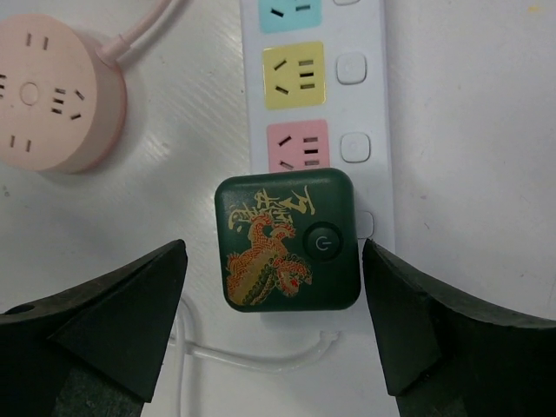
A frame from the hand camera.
What's the distance to the round pink socket at (52,96) from the camera position? Roughly is fine.
8 inches
Quick one: the plug at (287,239) or point (410,226), which is farther out from the camera?
point (410,226)
between the white power strip at (374,104) and point (65,105) which is further from camera
point (65,105)
What distance is point (302,95) from the camera at? Roughly is fine.
7 inches
In this picture, how far from the camera is point (36,102)? Roughly is fine.
9 inches
Does point (122,372) lie beyond 8 inches of the camera? Return a boolean.
false
please estimate depth for point (379,99)
Roughly is fine.
7 inches
